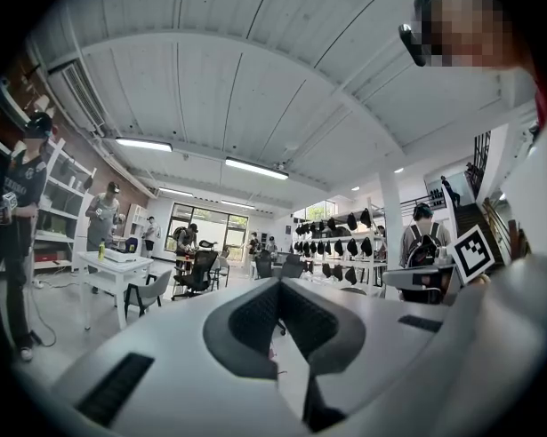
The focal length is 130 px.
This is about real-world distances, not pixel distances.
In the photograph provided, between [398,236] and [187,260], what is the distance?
3.686m

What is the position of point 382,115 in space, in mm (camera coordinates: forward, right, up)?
(1146, 1397, 1329)

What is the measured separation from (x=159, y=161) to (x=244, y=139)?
2.512 m

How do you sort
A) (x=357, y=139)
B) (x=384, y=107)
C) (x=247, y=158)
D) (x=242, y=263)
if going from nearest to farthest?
(x=384, y=107)
(x=357, y=139)
(x=247, y=158)
(x=242, y=263)

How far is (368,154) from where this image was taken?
1958 millimetres

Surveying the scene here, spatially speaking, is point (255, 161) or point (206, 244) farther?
point (255, 161)

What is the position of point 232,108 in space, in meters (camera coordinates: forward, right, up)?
(1.461, -0.567, 1.487)

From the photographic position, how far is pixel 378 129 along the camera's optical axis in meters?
1.221

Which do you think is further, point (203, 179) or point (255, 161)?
point (203, 179)

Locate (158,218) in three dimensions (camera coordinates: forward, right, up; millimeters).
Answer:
(4289, -4435, -22)

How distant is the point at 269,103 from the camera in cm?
136.9

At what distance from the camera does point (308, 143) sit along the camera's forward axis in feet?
6.549

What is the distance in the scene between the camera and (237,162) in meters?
2.120

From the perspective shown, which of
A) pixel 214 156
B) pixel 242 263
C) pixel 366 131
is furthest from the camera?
pixel 242 263

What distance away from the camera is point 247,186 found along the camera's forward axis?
3.853 m

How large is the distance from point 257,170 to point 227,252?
8.523ft

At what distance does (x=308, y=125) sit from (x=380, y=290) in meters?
2.636

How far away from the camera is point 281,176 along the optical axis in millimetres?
2439

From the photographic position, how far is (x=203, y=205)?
188.83 inches

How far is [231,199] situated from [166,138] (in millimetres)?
2905

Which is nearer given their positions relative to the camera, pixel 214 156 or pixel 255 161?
pixel 214 156

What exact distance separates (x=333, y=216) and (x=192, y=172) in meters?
3.650

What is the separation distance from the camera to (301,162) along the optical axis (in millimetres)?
2515
